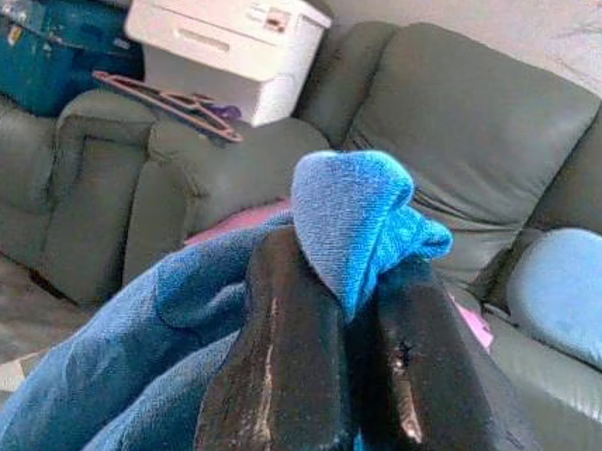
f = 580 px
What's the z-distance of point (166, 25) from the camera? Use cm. 118.4 centimetres.
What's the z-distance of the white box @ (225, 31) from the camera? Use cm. 115.1 centimetres.
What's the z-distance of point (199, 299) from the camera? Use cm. 11.4 centimetres.
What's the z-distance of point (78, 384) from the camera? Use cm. 12.3 centimetres.
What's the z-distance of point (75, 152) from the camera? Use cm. 112.4 centimetres.
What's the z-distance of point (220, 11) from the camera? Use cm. 115.0 centimetres.
